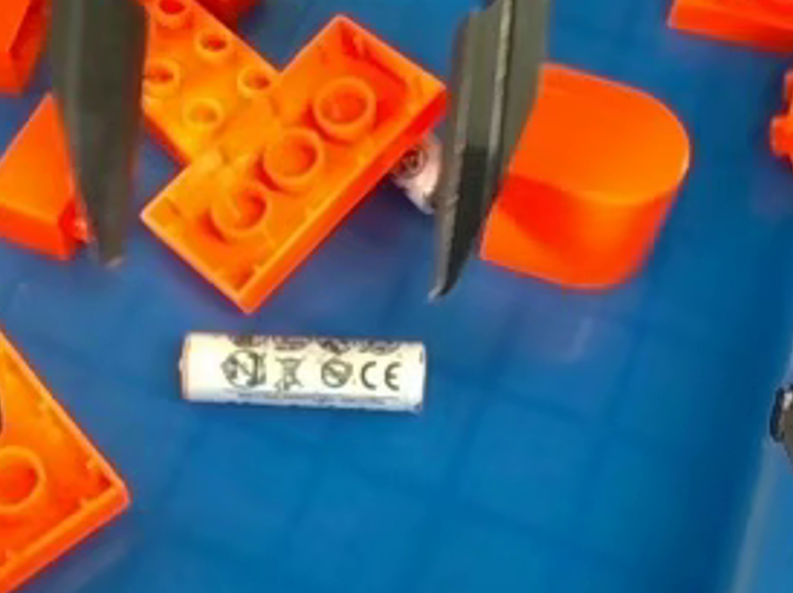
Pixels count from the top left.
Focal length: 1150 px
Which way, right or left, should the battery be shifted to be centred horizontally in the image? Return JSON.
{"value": "right"}
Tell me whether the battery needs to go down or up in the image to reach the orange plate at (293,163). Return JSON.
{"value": "up"}
